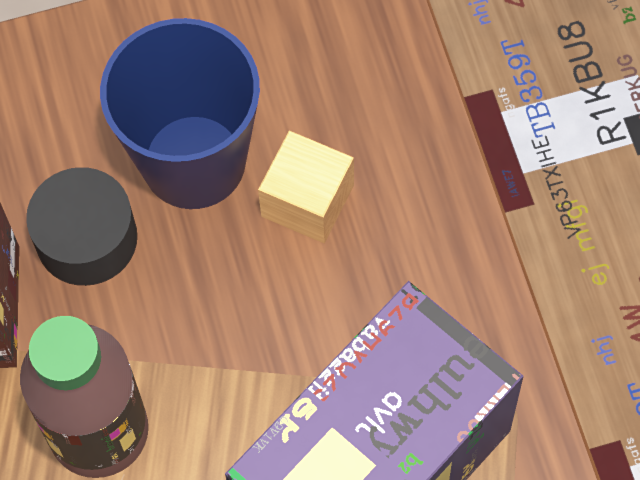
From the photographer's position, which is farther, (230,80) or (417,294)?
(230,80)

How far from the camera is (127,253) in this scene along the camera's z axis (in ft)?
3.220

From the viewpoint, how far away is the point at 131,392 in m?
0.889

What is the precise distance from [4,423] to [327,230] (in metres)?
0.187

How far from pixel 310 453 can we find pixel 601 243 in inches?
42.97

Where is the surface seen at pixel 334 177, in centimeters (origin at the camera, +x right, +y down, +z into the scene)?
(0.7, -3.1, 96.8)

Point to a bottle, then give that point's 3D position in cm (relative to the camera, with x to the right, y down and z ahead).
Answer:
(84, 397), at (-10.4, 7.0, 85.9)

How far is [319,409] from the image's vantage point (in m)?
0.867

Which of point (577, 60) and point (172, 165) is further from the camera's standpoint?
point (577, 60)

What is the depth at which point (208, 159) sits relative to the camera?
36.47 inches

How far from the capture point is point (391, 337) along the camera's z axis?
0.879m

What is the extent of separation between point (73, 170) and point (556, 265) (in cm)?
99.2

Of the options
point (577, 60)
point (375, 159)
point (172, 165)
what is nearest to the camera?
point (172, 165)

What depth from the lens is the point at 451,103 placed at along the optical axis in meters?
1.022

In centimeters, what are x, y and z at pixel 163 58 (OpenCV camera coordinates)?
(-7.8, -9.0, 96.9)

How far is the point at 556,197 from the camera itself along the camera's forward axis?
1.930 metres

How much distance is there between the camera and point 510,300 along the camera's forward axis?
3.212ft

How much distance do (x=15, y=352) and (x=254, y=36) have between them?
0.214m

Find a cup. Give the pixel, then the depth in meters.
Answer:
(183, 108), 1.010 meters
